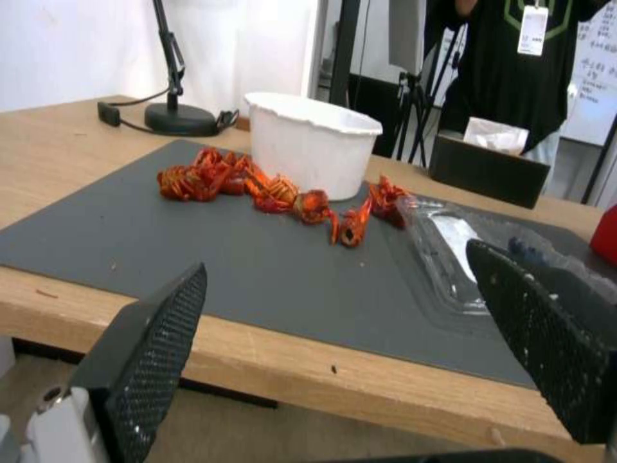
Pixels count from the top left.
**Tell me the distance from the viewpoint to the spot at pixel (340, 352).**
~24.0 centimetres

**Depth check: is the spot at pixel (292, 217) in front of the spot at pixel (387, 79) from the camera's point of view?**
yes

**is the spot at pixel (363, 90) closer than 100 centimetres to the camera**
no

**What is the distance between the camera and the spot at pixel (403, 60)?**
~138.1 centimetres

